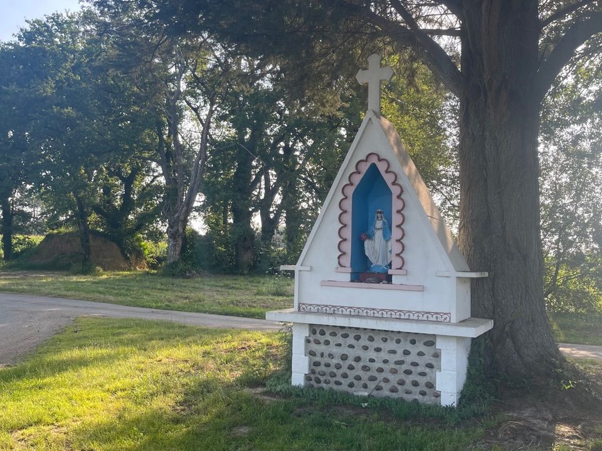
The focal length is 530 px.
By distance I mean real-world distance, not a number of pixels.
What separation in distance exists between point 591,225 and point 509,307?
9275 millimetres

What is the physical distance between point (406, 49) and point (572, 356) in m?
6.46

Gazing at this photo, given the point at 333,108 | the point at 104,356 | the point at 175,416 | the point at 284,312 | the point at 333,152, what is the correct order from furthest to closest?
the point at 333,152 > the point at 333,108 > the point at 104,356 > the point at 284,312 > the point at 175,416

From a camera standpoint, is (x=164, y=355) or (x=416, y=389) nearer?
(x=416, y=389)

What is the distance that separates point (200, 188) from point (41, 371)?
21171 millimetres

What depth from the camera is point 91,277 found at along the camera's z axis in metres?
25.4

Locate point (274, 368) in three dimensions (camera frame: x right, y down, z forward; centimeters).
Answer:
(-40, 212, 794)

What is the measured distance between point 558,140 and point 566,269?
371 cm

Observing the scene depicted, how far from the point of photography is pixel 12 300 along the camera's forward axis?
16709 millimetres

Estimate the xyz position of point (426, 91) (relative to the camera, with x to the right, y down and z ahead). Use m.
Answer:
(3.36, -3.61, 14.32)

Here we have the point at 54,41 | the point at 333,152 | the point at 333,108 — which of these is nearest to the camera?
the point at 333,108

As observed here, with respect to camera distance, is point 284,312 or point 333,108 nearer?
point 284,312

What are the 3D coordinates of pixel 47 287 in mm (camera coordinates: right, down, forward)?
(-9365, 2303, 19708)

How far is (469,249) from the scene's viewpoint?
24.6 feet

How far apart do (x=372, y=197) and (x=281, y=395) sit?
2906 mm

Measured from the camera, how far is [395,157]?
6833 millimetres

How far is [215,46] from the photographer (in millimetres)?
9233

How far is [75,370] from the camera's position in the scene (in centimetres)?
771

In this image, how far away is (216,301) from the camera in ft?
57.8

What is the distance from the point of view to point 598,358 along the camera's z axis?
378 inches

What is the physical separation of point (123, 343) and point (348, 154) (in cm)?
579

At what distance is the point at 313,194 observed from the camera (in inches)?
1097

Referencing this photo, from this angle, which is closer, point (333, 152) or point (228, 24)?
point (228, 24)
